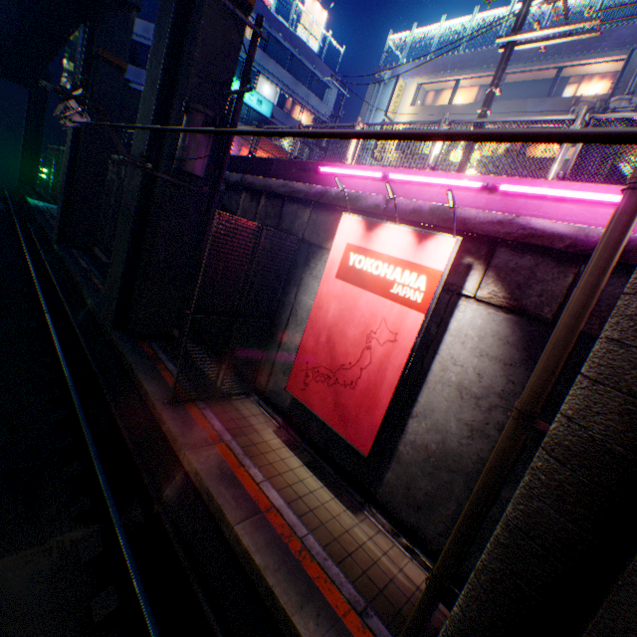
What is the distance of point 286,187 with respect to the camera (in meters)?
9.08

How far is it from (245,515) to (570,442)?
5142 mm

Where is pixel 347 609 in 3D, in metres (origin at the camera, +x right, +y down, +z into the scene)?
(0.43, 4.31, 4.71)

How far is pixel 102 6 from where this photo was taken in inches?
671

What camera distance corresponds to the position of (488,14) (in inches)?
747

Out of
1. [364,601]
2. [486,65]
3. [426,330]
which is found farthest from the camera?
[486,65]

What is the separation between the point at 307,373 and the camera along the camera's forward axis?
24.3 feet

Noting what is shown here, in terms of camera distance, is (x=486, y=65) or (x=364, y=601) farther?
(x=486, y=65)

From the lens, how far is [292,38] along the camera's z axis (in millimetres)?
28406

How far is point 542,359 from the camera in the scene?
3.43 metres

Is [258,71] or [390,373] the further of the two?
[258,71]

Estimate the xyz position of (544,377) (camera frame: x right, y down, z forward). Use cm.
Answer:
(242, 63, 340)

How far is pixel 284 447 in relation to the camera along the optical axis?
784 cm

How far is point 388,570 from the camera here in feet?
18.1

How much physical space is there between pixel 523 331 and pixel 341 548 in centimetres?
485

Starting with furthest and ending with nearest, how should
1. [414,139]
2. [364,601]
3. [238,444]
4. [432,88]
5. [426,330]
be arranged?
[432,88]
[238,444]
[426,330]
[364,601]
[414,139]

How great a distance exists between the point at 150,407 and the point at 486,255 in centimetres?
837

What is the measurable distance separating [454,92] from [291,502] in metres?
25.6

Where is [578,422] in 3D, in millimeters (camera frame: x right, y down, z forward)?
(2325, 929, 2846)

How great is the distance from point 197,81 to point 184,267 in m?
5.57

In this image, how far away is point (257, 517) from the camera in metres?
5.72

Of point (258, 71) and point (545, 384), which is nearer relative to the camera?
point (545, 384)

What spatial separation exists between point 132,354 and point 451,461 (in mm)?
9165
